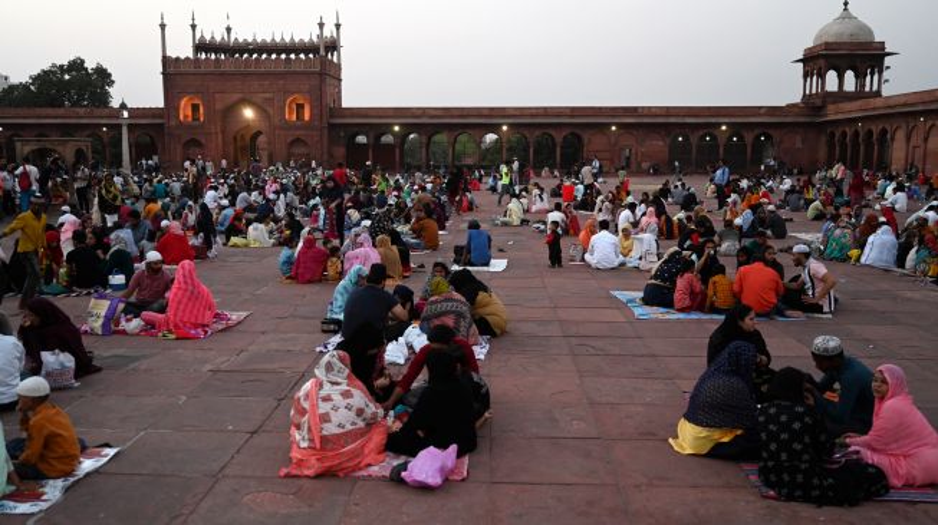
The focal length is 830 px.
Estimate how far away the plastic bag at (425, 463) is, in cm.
423.4
